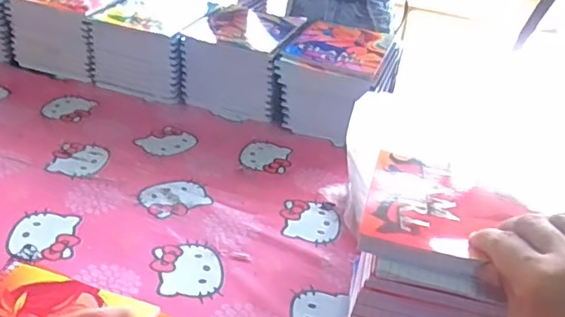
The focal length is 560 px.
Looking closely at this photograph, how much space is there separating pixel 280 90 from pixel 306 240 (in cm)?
28.6

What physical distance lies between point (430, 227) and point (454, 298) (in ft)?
0.160

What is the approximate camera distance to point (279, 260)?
621mm

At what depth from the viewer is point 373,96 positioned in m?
0.656

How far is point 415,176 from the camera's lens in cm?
43.8

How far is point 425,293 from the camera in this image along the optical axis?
373mm

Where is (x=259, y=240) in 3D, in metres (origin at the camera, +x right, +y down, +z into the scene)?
(-0.026, 0.095, 0.648)

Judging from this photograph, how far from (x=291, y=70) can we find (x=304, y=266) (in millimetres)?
332

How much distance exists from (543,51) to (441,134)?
1368mm

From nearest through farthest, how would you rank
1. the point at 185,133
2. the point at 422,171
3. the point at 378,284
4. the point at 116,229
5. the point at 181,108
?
the point at 378,284, the point at 422,171, the point at 116,229, the point at 185,133, the point at 181,108

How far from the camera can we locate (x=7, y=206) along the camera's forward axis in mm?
652

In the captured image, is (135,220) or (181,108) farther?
(181,108)

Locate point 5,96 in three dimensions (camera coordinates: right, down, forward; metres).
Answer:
(-0.440, -0.099, 0.900)

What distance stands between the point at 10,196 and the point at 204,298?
28.1 cm

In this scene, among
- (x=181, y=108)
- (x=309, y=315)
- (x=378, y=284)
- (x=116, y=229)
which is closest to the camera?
(x=378, y=284)

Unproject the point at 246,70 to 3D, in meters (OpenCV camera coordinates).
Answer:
(-0.056, -0.139, 0.885)

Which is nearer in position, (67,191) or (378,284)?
(378,284)

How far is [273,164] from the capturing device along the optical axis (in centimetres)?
79.4

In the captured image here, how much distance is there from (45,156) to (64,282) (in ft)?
0.970

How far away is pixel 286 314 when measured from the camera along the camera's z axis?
556mm

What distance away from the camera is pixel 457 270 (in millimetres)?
366

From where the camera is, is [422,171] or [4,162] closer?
[422,171]

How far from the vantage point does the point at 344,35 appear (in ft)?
3.107
